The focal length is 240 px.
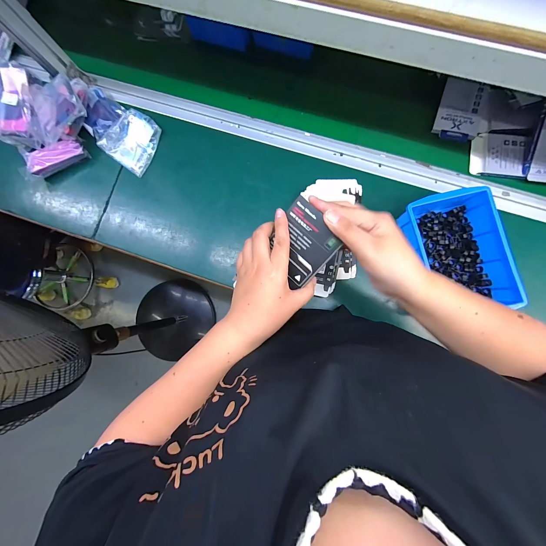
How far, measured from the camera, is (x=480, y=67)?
275 millimetres

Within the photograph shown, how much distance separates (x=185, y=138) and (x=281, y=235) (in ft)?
1.176

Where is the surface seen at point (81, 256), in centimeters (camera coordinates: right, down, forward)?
(-92.3, -8.0, 116.9)

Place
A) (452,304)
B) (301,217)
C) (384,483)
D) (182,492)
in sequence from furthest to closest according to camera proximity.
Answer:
(301,217) → (452,304) → (182,492) → (384,483)

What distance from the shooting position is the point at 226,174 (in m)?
0.482

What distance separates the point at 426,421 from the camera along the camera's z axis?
0.144 metres

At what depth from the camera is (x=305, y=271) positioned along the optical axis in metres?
0.295

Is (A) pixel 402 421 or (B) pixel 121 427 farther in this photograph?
(B) pixel 121 427

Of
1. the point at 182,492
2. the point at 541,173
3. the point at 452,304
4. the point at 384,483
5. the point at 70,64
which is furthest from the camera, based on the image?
the point at 70,64

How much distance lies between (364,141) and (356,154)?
0.113 ft

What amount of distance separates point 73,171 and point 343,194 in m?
0.550

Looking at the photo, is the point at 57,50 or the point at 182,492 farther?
the point at 57,50

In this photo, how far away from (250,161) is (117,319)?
115.3cm

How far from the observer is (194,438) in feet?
0.579

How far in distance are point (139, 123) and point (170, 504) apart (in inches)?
22.74

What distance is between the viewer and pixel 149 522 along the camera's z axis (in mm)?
136

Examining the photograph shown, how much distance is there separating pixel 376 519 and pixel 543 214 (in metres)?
0.588

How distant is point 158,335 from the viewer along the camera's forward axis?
1.210 metres

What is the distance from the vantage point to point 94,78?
1.670ft

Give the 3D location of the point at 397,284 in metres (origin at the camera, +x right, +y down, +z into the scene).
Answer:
(0.126, 0.012, 0.245)

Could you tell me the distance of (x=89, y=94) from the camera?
1.566 ft

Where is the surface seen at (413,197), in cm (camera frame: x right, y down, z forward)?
(26.1, -14.1, 45.3)

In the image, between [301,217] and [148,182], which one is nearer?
[301,217]
